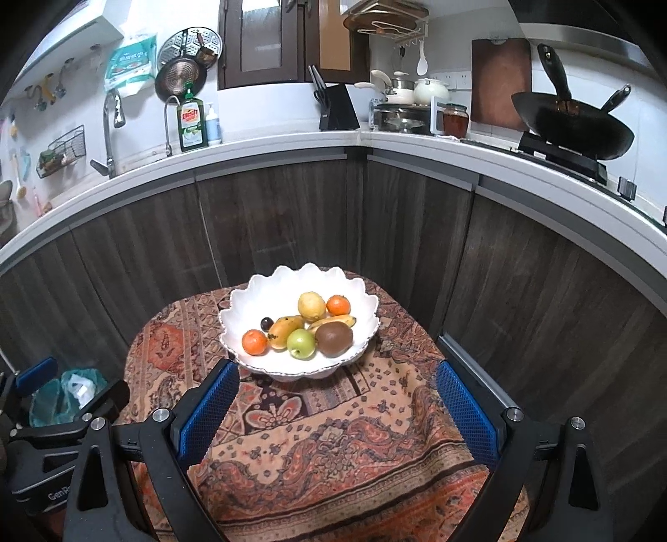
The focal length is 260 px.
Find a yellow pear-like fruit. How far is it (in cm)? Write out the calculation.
Pixel: (311, 305)
Edge pixels: (306, 292), (316, 320)
Size in the image = sqrt((316 - 306)^2 + (320 - 292)^2) = 30 px
Actual size ≈ 5.6 cm
Depth = focal length * actual size / size in the image = 260 * 5.6 / 30 = 48.5 cm
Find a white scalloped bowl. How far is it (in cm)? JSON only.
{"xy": [272, 296], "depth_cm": 53.2}
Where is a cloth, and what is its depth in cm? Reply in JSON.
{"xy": [355, 454], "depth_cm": 29.1}
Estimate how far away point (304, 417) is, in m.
0.343
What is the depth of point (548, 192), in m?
0.227
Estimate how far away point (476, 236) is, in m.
0.391
